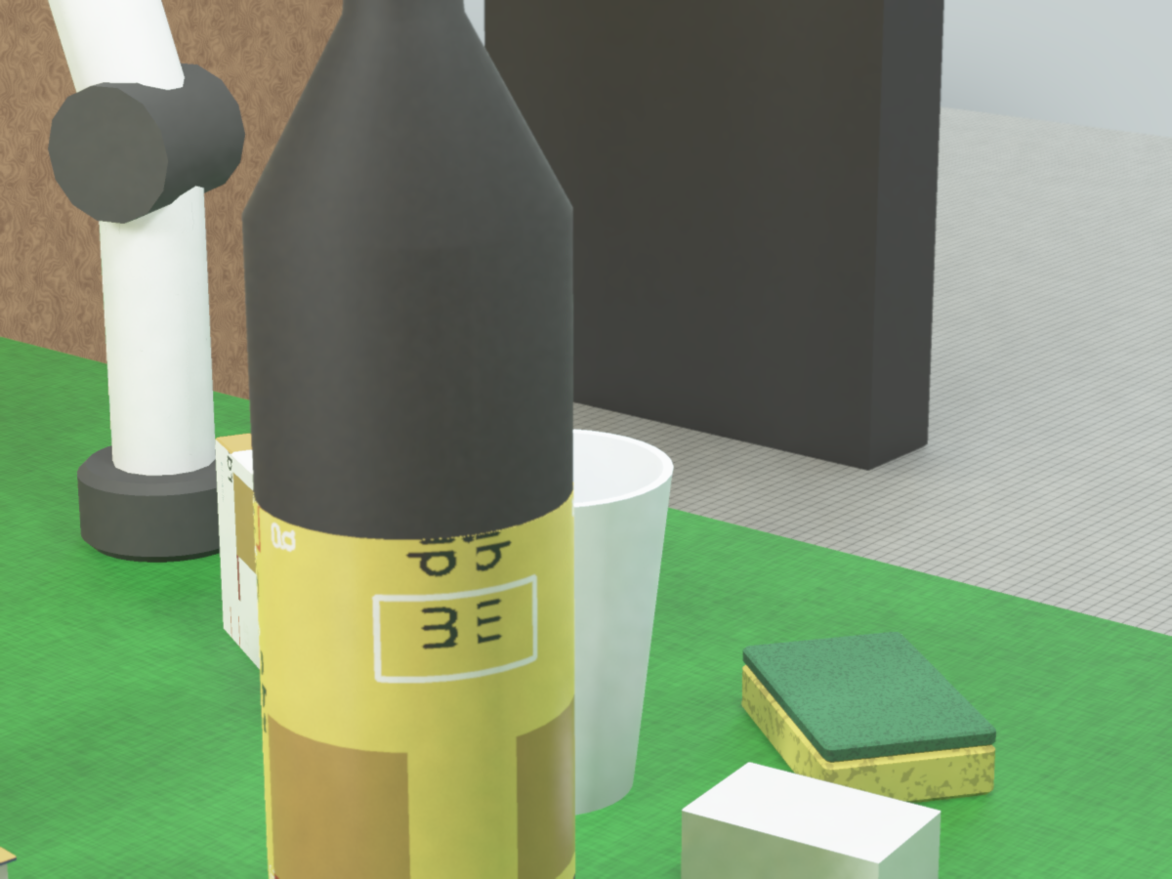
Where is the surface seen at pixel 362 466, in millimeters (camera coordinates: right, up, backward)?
(-57, -7, -694)

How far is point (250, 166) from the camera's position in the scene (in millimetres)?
2172

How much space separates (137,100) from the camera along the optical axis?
1.077m

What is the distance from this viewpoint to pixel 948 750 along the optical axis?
2.969 feet

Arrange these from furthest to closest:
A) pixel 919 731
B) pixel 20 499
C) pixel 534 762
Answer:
pixel 20 499
pixel 919 731
pixel 534 762

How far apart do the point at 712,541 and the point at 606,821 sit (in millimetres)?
282

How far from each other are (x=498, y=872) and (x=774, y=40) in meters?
2.771

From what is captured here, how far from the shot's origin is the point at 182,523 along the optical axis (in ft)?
3.703

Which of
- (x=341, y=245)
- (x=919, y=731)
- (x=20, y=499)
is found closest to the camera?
(x=341, y=245)

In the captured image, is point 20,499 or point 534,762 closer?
point 534,762

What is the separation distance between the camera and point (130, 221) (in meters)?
1.098

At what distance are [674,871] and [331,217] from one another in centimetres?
28.0

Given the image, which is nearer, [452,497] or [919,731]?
[452,497]

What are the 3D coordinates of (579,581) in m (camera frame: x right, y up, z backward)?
(-0.002, -0.046, -0.865)

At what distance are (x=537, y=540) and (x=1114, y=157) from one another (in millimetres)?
4877

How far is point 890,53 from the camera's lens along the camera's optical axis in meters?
3.337

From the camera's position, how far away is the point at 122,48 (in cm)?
108.9

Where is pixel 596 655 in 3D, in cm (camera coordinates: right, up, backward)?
(0.3, -7.1, -87.8)

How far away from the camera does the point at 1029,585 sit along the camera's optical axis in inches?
121.46

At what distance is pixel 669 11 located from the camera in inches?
138.45

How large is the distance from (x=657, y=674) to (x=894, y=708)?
0.402 feet

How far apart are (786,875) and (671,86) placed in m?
2.778

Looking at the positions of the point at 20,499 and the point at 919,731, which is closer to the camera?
the point at 919,731
